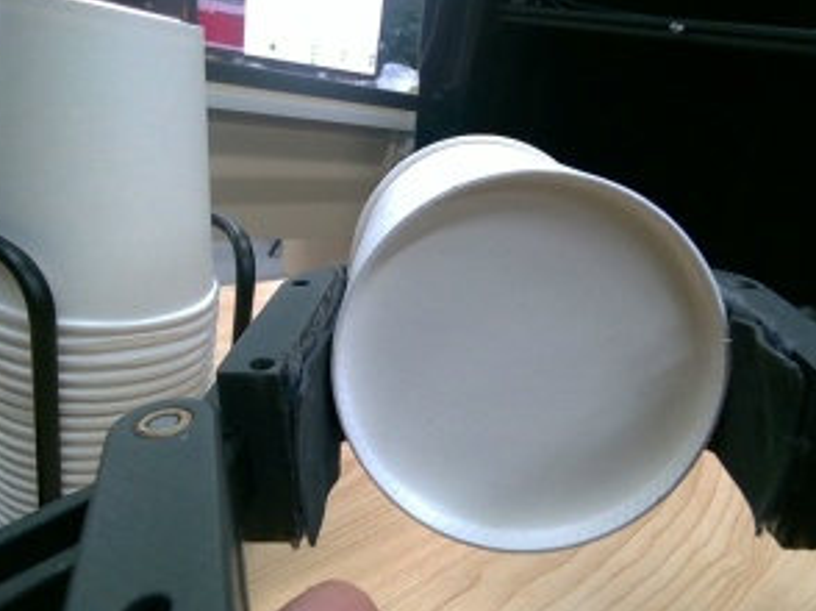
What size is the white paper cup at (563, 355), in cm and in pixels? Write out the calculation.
Physical size: about 5.9 cm
Endpoints: (334, 355), (725, 355)
Size in pixels = 725 - 334 = 391 px
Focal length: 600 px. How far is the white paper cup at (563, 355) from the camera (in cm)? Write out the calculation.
Depth = focal length * physical size / size in pixels = 600 * 5.9 / 391 = 9.1 cm
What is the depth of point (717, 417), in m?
0.091
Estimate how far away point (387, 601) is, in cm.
24.1
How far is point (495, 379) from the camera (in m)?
0.093
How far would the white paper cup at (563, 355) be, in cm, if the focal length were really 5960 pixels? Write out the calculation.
Depth = focal length * physical size / size in pixels = 5960 * 5.9 / 391 = 89.9 cm
